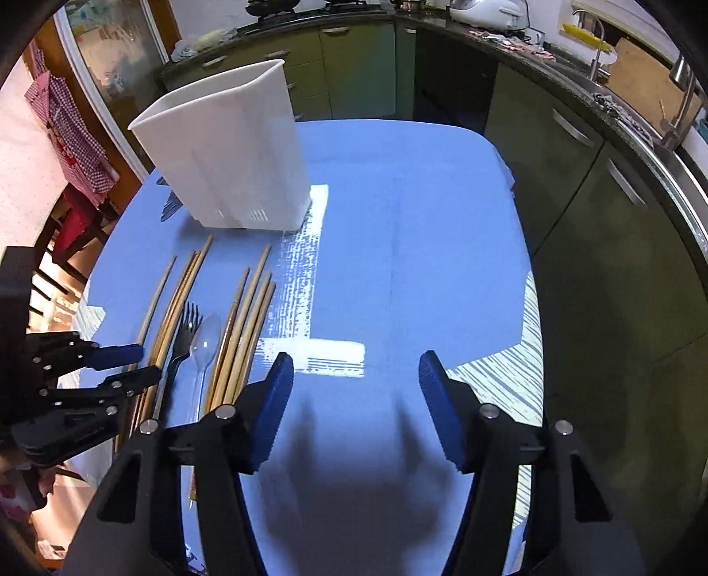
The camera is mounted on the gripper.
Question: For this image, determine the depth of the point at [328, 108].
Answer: The point at [328, 108] appears at a camera distance of 1.373 m.

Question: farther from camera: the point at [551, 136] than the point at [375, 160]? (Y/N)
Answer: Y

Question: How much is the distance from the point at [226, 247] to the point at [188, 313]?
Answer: In the real scene, the point at [226, 247] and the point at [188, 313] are separated by 0.080 m, point to point.

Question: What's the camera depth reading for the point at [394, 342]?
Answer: The camera's distance to the point at [394, 342] comes out to 0.207 m.

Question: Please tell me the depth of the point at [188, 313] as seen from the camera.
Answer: The image puts the point at [188, 313] at a depth of 0.235 m.

